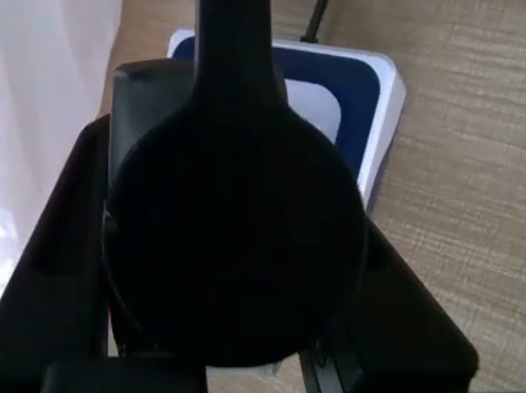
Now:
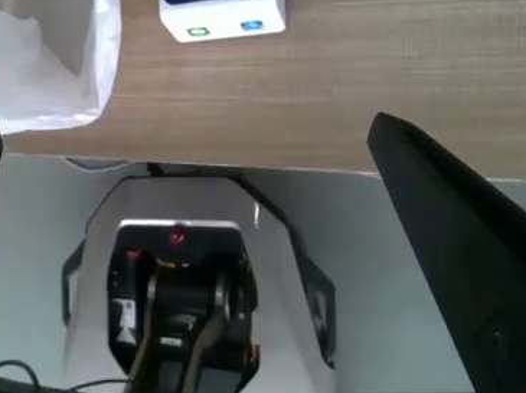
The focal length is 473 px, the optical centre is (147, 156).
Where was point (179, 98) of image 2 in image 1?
hidden
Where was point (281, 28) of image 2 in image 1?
hidden
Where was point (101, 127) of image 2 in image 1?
hidden
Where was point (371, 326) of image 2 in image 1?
out of view
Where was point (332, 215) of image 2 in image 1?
hidden
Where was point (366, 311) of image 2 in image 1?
out of view
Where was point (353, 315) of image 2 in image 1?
out of view
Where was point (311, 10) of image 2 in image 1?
hidden
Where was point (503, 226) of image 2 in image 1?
on the gripper
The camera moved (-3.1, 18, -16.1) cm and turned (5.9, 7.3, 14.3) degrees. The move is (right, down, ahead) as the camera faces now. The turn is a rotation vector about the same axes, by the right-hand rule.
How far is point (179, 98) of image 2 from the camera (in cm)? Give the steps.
In image 1: hidden, so can't triangulate
Depth by eye ≈ 43.1 cm
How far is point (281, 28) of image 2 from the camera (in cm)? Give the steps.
In image 1: hidden, so can't triangulate
Depth by eye ≈ 39.5 cm
